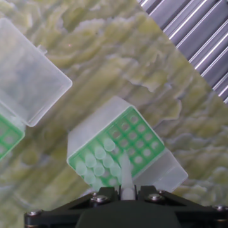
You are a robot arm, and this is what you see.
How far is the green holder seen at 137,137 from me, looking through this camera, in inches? I'd say 16.5 in.
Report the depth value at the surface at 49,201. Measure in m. 0.560 m from the camera.
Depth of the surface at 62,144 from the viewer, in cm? Looks like 54.0 cm.
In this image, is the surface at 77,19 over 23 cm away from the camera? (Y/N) Y.
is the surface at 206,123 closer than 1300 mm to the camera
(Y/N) Y.
